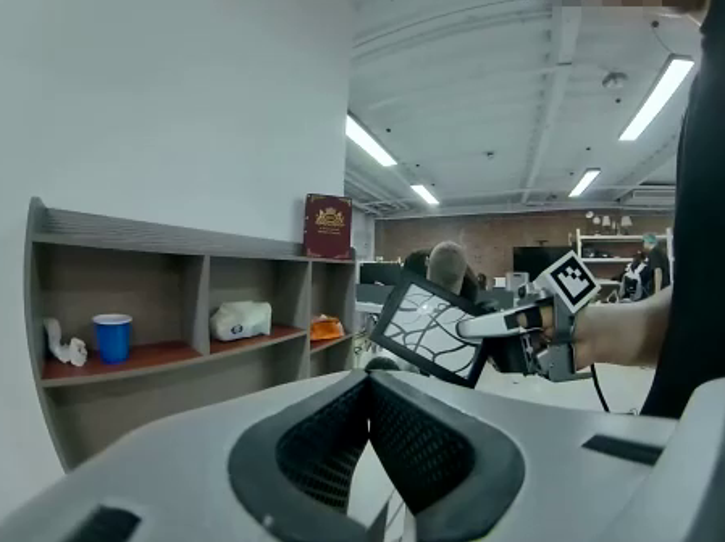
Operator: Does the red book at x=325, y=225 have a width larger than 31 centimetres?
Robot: No
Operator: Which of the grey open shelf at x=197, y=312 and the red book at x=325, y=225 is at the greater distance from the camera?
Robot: The red book
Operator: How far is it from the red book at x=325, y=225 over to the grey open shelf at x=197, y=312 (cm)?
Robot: Roughly 49.7 centimetres
